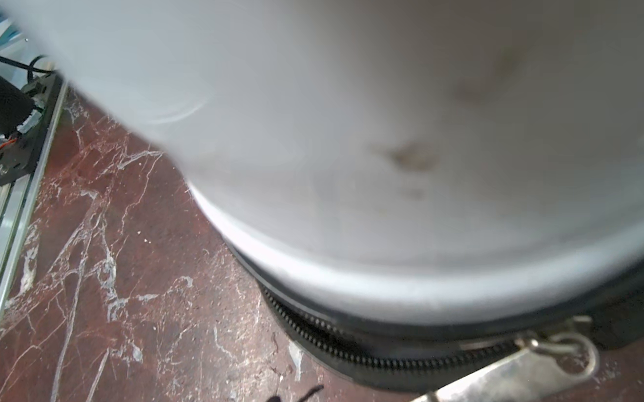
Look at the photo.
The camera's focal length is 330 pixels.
Q1. What's the depth of pixel (627,386) in this frame?
A1. 14.7 centimeters.

Q2. What's the depth of pixel (180,266) in this frame?
A2. 30.9 centimeters.

Q3. What's the depth of pixel (141,366) in this frame?
A3. 27.4 centimeters.

Q4. What's the depth of pixel (102,207) in this frame?
A4. 39.6 centimeters.

Q5. What's the depth of pixel (159,245) in this frame?
A5. 33.2 centimeters.

Q6. What's the depth of pixel (231,339) in this frame?
A6. 25.4 centimeters.

Q7. How far back from the lens is pixel (185,185)?
A7. 35.9 centimeters.

Q8. Pixel (185,185) from pixel (627,386), distance?
A8. 37.9 centimeters.

